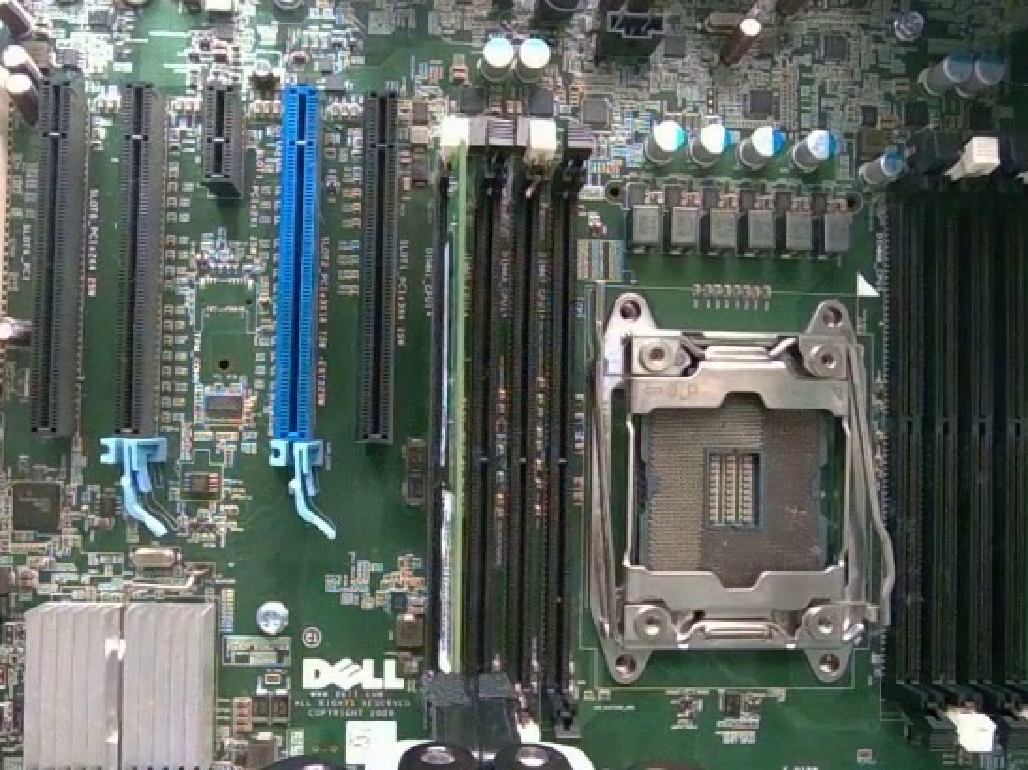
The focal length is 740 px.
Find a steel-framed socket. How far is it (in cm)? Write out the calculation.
Location: (737, 477)
Opposite edges: (736, 332), (739, 651)
Size in the image = sqrt((739 - 736)**2 + (651 - 332)**2) = 319 px
Actual size ~ 8.6 cm
Distance = focal length * actual size / size in the image = 740 * 8.6 / 319 = 19.9 cm
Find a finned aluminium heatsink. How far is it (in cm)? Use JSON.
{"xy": [119, 688], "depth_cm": 18.5}
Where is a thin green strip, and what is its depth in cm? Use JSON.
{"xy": [451, 395], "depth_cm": 19.0}
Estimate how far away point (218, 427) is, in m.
0.195
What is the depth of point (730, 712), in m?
0.200
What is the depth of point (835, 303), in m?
0.204
